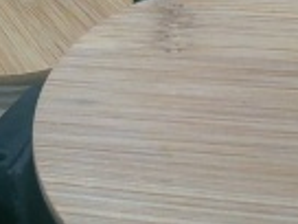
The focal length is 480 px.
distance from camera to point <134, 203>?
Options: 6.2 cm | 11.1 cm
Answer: 6.2 cm
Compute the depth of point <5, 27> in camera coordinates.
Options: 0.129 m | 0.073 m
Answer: 0.129 m
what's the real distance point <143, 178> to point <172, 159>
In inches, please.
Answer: 0.2 in
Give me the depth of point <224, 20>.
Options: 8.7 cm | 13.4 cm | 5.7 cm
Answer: 8.7 cm
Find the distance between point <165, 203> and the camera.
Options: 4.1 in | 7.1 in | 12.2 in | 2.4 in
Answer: 2.4 in
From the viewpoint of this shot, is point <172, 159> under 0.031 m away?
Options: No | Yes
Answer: No
